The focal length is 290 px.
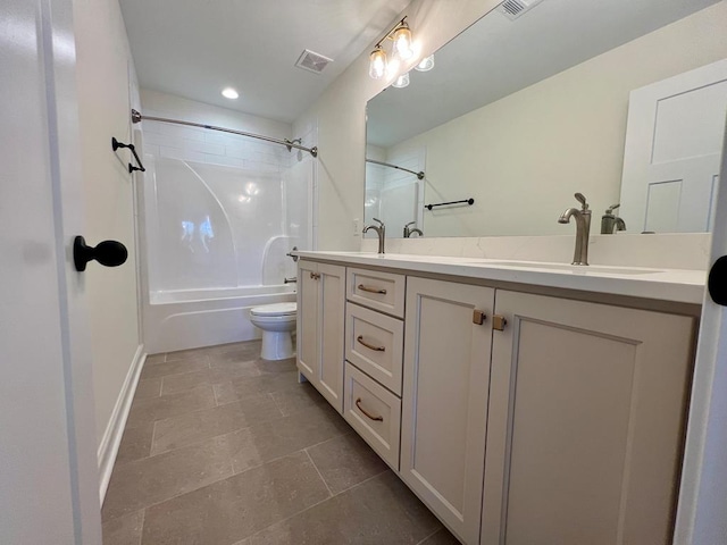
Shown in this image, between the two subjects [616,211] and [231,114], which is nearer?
[616,211]

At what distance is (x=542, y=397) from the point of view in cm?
64

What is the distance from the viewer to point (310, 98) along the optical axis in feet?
8.64

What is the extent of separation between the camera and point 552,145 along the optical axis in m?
1.12

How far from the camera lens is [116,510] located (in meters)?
1.01

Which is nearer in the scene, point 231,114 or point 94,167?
point 94,167

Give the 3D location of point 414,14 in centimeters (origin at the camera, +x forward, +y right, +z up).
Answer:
(161, 28, 142)

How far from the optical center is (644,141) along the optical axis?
2.97 feet

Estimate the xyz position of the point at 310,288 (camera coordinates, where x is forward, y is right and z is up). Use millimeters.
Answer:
(1688, -304, -95)

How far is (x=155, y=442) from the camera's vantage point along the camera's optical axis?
135 centimetres

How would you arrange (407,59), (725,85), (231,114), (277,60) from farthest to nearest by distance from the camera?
(231,114)
(277,60)
(407,59)
(725,85)

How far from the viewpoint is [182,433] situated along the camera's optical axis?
4.66 feet

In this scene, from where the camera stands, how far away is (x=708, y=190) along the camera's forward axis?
2.59 ft

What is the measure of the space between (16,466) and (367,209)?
190 cm

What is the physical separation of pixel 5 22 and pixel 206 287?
303cm

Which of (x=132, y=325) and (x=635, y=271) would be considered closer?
(x=635, y=271)

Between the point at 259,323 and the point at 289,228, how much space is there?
1.38 metres

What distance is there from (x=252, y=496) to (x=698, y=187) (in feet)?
5.64

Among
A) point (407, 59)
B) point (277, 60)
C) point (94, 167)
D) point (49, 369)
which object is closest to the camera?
point (49, 369)

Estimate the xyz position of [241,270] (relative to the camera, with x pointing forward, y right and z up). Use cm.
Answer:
(322, -134, 2)

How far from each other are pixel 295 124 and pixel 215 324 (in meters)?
2.19

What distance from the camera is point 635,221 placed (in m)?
0.92

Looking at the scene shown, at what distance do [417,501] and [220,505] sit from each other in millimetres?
708
